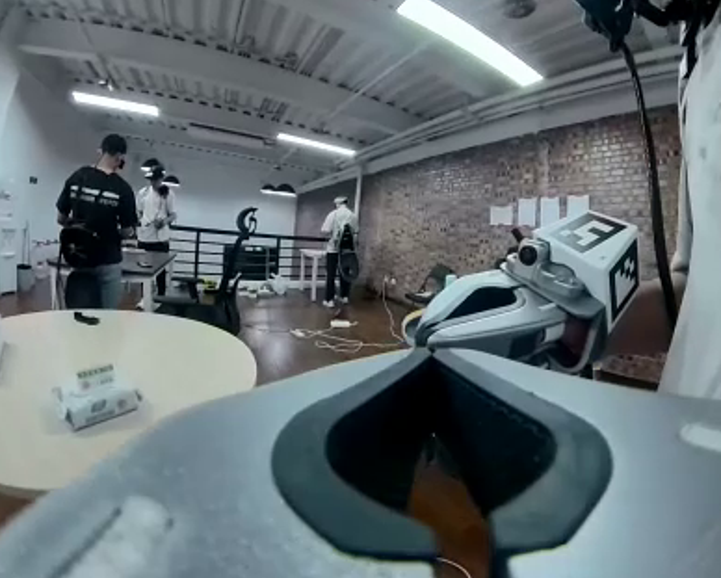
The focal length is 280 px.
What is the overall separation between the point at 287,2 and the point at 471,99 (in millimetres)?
2541

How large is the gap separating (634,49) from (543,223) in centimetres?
195.1

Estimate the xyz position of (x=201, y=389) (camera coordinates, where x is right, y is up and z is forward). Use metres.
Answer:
(-0.435, -0.284, 0.762)

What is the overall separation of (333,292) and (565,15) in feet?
14.56

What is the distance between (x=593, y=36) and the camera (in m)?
1.18

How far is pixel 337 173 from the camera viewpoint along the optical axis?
5.60 metres

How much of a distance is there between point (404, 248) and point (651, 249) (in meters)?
3.48

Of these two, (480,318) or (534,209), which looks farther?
(534,209)

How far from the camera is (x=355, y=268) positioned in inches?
181.81

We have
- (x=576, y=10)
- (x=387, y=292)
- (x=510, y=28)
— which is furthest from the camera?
(x=387, y=292)

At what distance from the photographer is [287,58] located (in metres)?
2.51

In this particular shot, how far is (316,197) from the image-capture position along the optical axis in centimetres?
592.1

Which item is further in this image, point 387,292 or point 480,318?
point 387,292

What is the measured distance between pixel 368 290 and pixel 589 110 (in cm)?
470.6

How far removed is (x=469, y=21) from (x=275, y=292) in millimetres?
4851

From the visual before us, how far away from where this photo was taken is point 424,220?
4.05 m

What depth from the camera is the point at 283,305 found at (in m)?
4.40

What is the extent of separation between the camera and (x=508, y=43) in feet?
5.38

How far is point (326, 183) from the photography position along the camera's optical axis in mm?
5730

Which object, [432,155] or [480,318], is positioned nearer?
[480,318]

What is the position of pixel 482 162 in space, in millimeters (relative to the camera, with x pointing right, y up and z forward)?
(1473, 1532, 2971)

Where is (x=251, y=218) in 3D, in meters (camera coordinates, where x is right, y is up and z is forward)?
(-0.758, 0.457, 1.892)

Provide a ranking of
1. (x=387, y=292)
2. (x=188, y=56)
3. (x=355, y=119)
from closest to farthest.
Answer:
(x=188, y=56), (x=355, y=119), (x=387, y=292)
